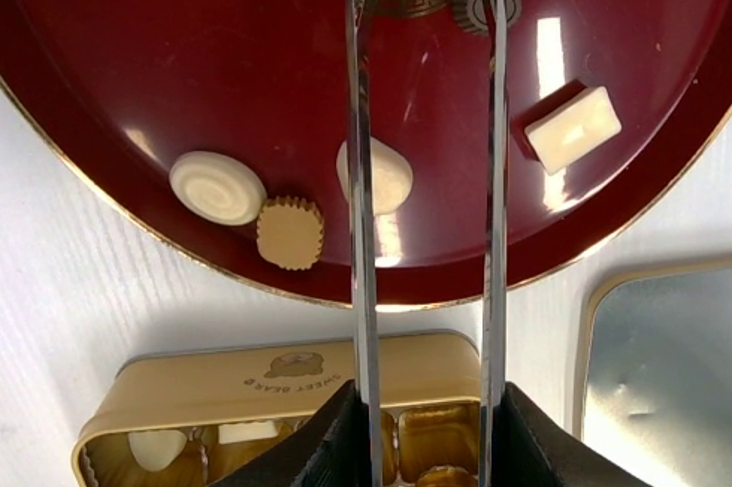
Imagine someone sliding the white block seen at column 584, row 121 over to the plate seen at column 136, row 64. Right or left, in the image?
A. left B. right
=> A. left
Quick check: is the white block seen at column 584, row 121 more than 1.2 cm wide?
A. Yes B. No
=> A. Yes
